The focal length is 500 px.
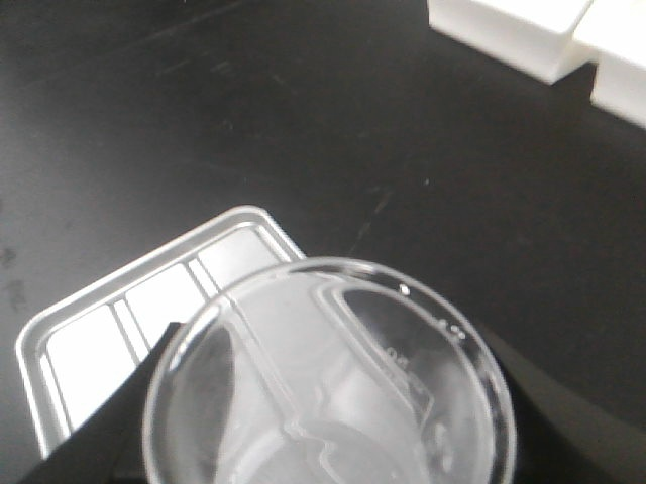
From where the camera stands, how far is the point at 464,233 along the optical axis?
0.279m

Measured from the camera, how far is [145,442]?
0.083 metres

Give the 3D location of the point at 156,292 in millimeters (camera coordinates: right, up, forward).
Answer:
(-90, -36, 273)

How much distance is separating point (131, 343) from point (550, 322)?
20.3cm

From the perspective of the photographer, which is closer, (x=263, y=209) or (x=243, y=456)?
(x=243, y=456)

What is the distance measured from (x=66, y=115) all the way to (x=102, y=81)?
48 mm

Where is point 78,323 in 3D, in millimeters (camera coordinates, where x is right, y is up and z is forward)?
(-129, -51, 266)

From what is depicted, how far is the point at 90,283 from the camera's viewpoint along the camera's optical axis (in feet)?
0.933

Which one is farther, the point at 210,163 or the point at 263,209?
the point at 210,163

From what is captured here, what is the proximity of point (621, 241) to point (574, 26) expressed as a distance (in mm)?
135

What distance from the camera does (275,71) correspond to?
414 millimetres

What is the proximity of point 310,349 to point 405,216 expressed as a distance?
188 millimetres

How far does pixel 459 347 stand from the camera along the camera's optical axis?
10.1cm

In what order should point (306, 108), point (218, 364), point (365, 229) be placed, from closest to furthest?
point (218, 364) < point (365, 229) < point (306, 108)

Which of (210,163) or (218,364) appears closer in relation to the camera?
(218,364)

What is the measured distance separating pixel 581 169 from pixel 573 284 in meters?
0.086

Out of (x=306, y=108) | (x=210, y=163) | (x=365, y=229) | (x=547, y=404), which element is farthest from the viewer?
(x=306, y=108)

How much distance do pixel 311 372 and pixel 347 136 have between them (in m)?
0.251

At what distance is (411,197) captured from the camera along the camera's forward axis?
301 mm

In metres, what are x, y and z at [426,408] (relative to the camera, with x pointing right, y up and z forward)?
(0.021, -0.037, 0.104)

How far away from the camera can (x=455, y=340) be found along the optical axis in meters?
0.102

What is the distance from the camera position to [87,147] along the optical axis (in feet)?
1.215

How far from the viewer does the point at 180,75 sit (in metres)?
0.424
